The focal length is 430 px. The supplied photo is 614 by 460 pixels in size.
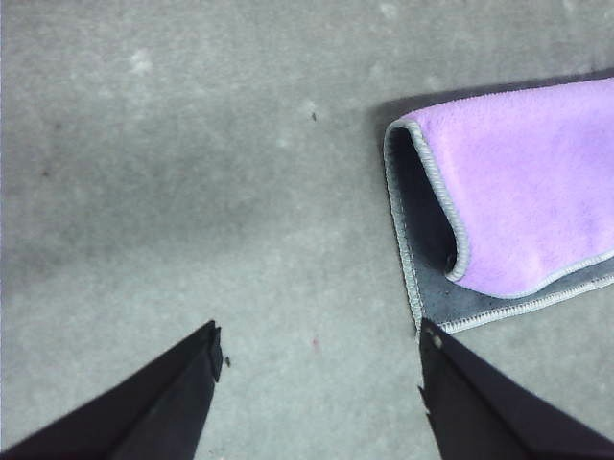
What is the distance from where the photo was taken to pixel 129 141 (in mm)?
190

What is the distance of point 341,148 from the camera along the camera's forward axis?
0.22m

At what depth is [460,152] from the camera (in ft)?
0.70

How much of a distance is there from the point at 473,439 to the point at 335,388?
144 mm

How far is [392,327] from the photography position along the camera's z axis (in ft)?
0.78

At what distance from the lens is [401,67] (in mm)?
235

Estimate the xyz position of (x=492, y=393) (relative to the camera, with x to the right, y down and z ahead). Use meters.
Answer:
(0.034, 0.033, 0.087)

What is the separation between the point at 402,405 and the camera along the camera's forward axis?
24.1cm

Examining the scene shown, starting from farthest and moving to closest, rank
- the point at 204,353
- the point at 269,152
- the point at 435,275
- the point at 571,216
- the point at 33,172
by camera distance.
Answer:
the point at 571,216
the point at 435,275
the point at 269,152
the point at 33,172
the point at 204,353

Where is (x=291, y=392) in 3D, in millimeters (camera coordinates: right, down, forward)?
(-14, 82, 219)

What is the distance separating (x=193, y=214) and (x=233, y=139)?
4.0 centimetres

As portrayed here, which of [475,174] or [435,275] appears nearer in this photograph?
[475,174]

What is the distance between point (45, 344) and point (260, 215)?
105 mm

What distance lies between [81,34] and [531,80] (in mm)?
242

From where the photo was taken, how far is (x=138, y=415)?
0.08 meters

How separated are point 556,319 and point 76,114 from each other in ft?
0.95

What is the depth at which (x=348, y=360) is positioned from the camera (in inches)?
9.01

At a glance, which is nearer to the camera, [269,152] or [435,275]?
[269,152]

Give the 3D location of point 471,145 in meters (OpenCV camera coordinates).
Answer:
(0.076, -0.042, 0.217)

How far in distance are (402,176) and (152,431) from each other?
18.2 cm

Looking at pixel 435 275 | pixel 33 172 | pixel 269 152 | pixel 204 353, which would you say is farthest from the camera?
pixel 435 275

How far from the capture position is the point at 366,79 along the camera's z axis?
0.748ft

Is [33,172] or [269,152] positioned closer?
[33,172]
